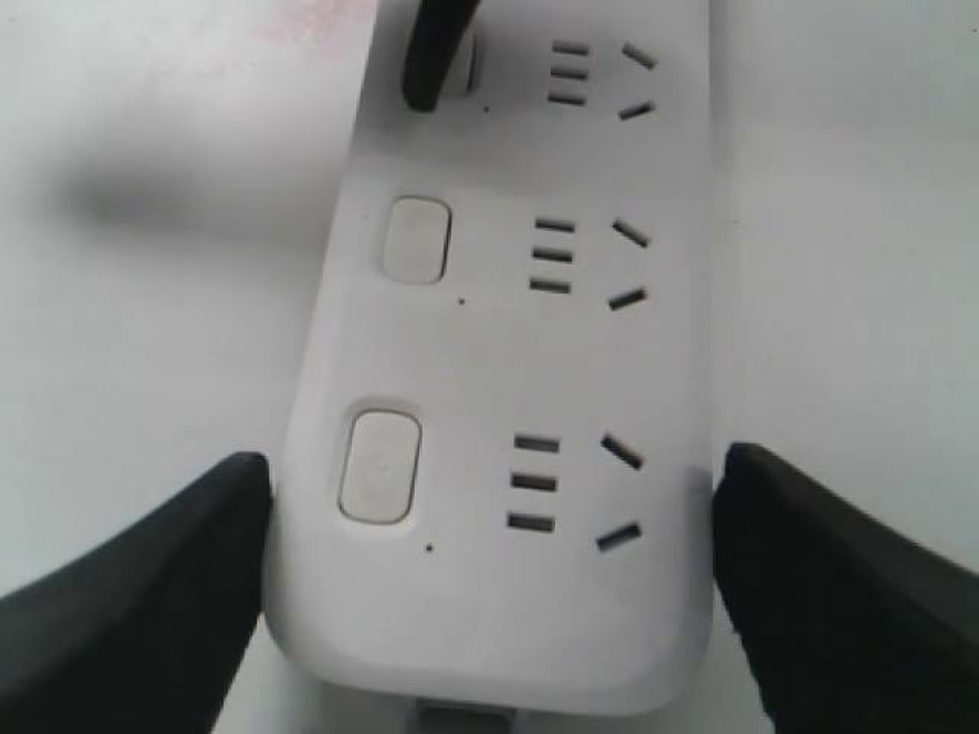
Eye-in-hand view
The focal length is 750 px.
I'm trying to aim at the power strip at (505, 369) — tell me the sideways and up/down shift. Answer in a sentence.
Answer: The in-plane displacement between the gripper axis and the power strip at (505, 369) amounts to 0.1 inches to the right and 1.0 inches up.
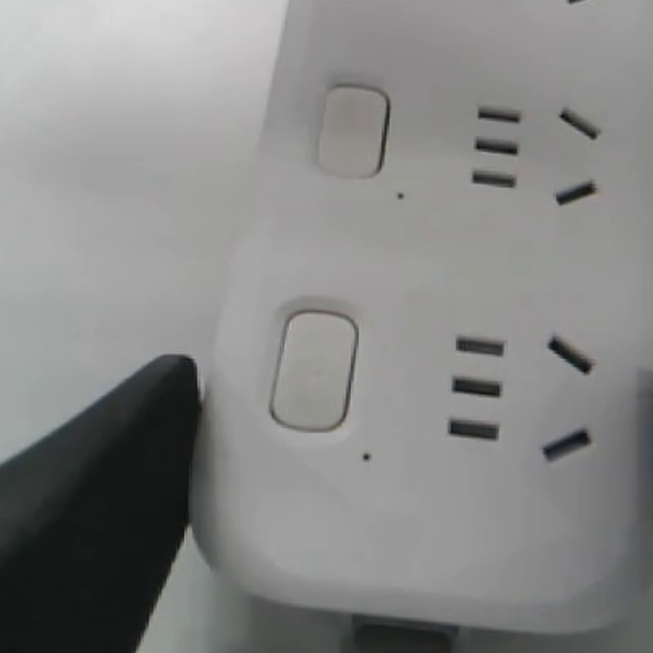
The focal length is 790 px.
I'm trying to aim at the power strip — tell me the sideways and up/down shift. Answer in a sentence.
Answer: The in-plane displacement between the gripper axis and the power strip amounts to 0.1 inches to the right and 1.1 inches up.
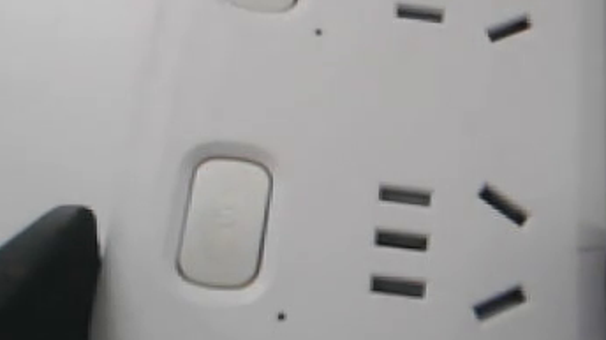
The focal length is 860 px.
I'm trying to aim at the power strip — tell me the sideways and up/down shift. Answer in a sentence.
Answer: The in-plane displacement between the gripper axis and the power strip amounts to 0.0 inches to the right and 1.1 inches up.
